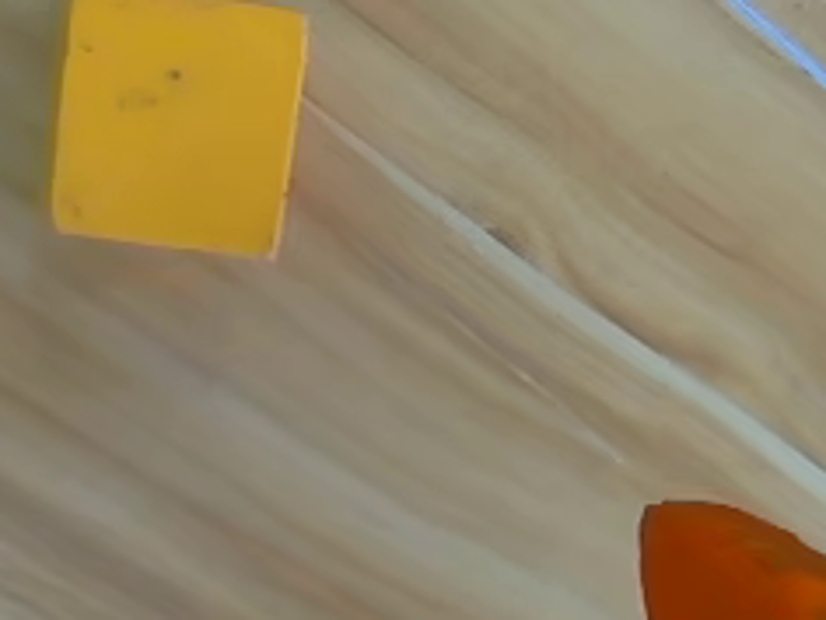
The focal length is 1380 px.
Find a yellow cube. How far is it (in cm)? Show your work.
Location: (180, 117)
Opposite edges: (53, 103), (296, 135)
Size in pixels = sqrt((296 - 53)**2 + (135 - 103)**2) = 245 px
True size ~ 4.0 cm
Distance = focal length * true size / size in pixels = 1380 * 4.0 / 245 = 22.5 cm
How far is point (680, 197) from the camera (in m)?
0.285
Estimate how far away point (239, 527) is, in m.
0.284
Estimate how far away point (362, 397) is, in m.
0.282
